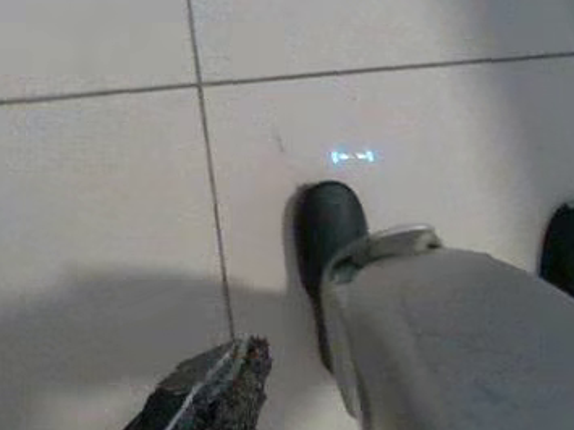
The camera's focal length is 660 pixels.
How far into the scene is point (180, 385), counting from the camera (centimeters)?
Roughly 9.4 cm from the viewpoint.
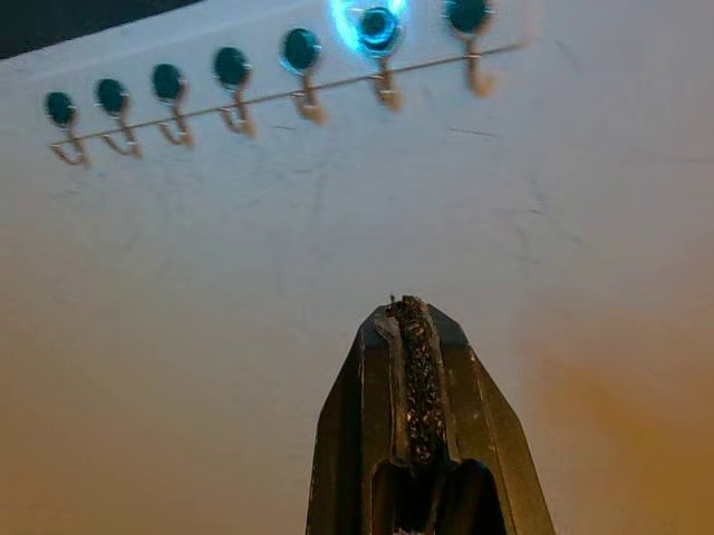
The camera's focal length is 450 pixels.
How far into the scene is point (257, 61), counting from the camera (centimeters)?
Roughly 22.8 cm from the viewpoint.
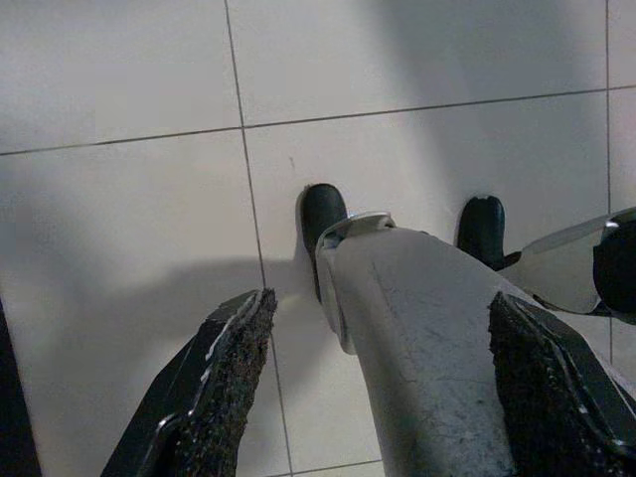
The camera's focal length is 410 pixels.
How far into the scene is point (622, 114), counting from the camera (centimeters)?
Roughly 64.7 cm from the viewpoint.
